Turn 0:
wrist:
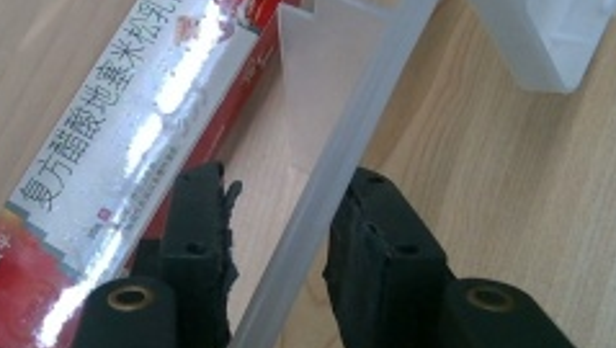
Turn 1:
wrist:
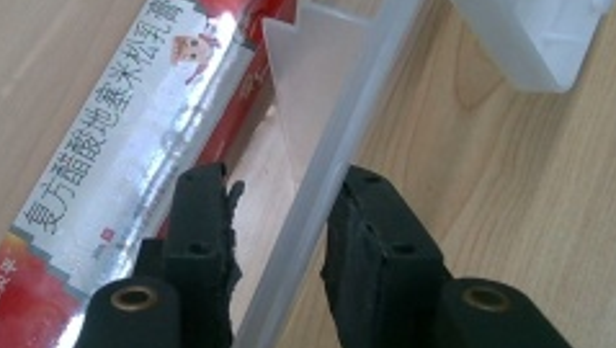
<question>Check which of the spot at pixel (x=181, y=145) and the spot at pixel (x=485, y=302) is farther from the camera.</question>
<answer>spot at pixel (x=181, y=145)</answer>
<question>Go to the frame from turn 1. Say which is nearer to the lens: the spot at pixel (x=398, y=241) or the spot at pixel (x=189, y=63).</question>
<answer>spot at pixel (x=398, y=241)</answer>
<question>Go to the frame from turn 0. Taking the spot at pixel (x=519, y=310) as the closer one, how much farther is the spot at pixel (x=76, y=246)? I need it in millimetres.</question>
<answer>73</answer>
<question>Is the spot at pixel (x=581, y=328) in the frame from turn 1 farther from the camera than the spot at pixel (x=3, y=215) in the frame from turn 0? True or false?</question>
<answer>true</answer>
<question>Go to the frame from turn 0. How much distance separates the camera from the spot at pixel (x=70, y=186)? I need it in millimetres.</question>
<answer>149</answer>
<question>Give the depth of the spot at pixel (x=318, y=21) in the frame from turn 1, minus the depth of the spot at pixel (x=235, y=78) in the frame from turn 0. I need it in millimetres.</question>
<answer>31</answer>
